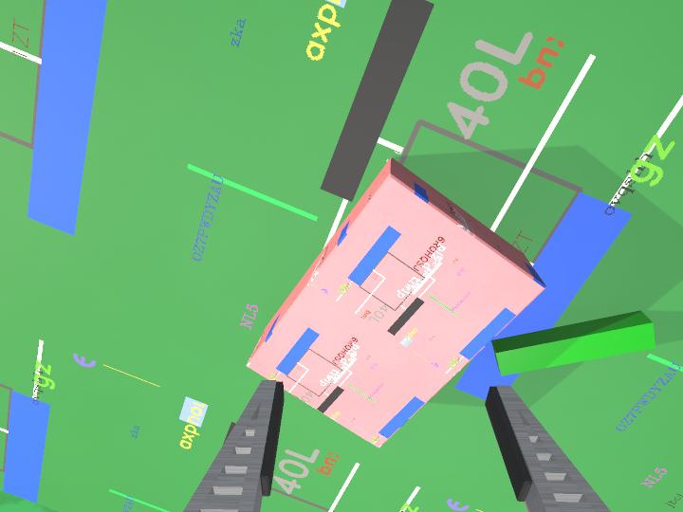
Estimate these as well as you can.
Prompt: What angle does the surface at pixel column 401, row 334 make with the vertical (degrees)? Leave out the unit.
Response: 90

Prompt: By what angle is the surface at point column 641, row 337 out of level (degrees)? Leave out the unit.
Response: 0

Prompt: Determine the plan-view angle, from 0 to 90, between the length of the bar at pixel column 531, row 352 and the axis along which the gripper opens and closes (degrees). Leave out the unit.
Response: 20

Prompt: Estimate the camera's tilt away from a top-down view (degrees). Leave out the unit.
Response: 24

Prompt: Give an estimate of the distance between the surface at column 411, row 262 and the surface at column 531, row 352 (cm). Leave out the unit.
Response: 8.0

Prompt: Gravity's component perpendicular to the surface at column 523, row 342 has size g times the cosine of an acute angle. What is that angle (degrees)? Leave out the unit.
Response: 89

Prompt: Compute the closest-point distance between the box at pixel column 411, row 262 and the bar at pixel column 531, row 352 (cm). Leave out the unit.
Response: 1.9

